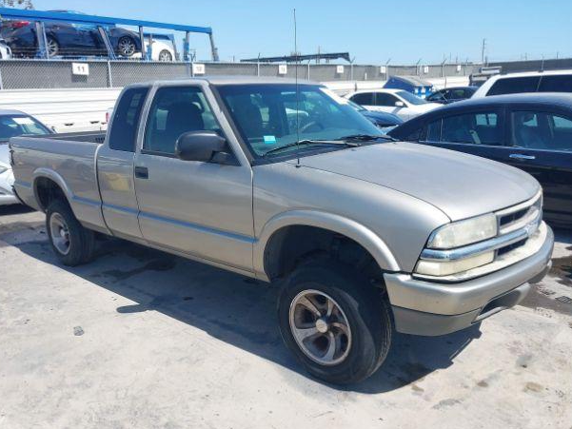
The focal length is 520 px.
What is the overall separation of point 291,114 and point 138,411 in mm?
2432

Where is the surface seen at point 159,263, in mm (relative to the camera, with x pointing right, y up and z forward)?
(-1379, -539, 5665)

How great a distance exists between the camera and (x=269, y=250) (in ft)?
11.5

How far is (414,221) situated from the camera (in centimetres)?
279

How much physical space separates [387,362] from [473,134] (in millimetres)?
3751

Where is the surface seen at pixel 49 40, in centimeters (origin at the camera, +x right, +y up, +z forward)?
(-779, 575, 1722)

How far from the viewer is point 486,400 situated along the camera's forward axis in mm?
3116

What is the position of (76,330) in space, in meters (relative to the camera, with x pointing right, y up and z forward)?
(-1.66, -0.92, 4.12)

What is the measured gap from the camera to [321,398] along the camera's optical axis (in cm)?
318

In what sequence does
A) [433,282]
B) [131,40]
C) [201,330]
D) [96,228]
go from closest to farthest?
[433,282] < [201,330] < [96,228] < [131,40]

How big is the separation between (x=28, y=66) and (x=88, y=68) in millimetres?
1734

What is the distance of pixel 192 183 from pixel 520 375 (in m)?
2.60

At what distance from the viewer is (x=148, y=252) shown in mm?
6089

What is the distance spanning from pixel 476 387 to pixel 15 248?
5535 mm

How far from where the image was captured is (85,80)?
1568cm

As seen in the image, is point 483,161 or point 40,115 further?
point 40,115

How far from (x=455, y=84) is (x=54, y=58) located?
22.1 metres

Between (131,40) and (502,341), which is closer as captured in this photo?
(502,341)

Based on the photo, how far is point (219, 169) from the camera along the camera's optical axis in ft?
12.2

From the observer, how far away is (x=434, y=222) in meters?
2.77

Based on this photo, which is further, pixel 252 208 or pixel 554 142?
pixel 554 142

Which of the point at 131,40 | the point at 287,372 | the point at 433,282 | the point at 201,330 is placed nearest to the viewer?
the point at 433,282

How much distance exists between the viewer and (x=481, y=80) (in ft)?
97.6
